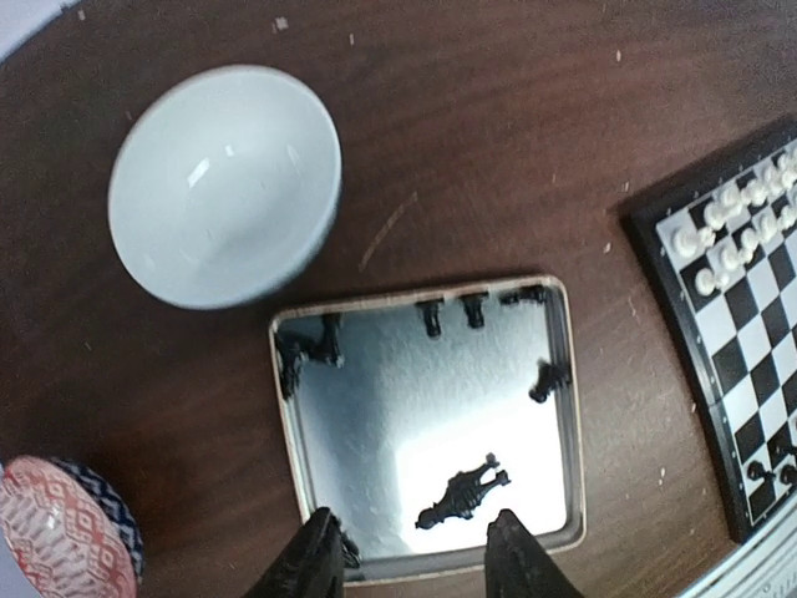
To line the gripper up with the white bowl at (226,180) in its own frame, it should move 10.7 centimeters to the left and 6.6 centimeters up.
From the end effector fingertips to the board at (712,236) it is 27.1 centimeters.
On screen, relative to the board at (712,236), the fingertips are lower.
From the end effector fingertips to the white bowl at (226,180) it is 20.5 centimeters.
